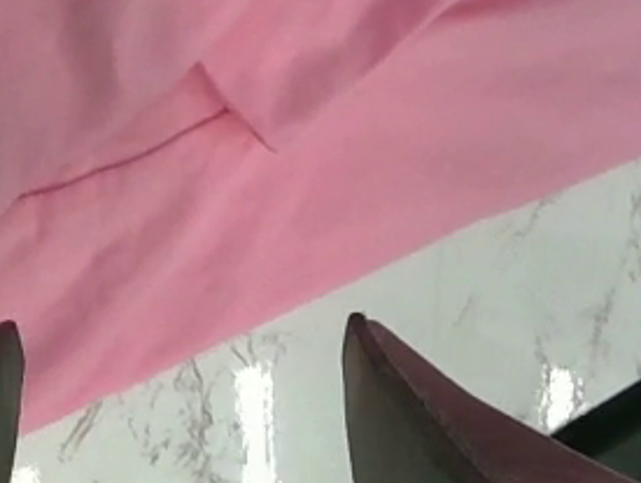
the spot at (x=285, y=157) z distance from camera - 25.2 cm
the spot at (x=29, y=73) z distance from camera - 18.3 cm
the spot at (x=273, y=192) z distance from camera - 25.3 cm
